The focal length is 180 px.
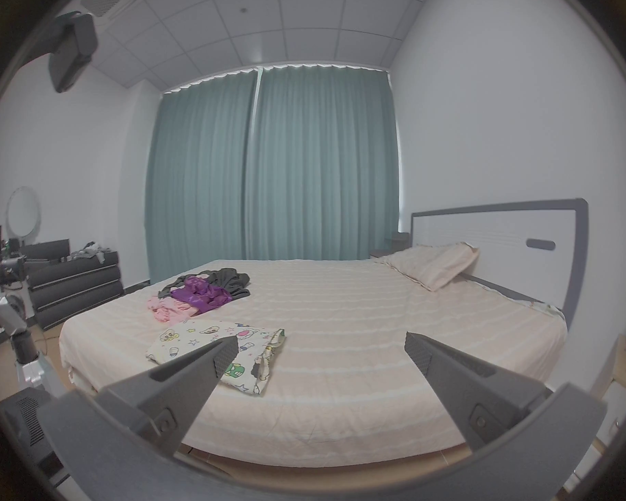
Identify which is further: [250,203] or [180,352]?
[250,203]

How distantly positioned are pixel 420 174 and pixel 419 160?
14.1cm

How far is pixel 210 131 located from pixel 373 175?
2043mm

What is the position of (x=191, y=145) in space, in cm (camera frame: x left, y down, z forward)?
(153.1, -131.9, 176.8)

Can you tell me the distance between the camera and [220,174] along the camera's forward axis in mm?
1825

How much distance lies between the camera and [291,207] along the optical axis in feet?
6.20

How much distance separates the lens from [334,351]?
1.352 feet

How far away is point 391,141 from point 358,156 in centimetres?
47.6

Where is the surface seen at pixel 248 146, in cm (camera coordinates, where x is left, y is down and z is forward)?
(73.9, -117.9, 177.5)

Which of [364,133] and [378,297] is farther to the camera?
[364,133]

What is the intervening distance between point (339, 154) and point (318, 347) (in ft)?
6.33

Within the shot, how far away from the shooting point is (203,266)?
1.40 meters

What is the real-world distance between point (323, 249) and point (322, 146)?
1151mm

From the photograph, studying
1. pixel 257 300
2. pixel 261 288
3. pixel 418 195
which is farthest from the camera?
pixel 418 195

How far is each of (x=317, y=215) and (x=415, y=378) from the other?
5.729 ft

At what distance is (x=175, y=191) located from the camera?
6.061ft

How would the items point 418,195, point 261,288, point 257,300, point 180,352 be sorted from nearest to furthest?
1. point 180,352
2. point 257,300
3. point 261,288
4. point 418,195

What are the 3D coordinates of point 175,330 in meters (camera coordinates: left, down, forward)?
(0.376, 0.217, 0.384)

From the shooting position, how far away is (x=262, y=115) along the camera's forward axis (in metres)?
1.74

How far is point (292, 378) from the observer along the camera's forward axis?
12.61 inches

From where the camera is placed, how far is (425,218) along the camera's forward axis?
137.5 cm

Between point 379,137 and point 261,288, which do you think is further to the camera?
point 379,137

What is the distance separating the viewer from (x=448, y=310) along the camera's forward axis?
0.54 metres
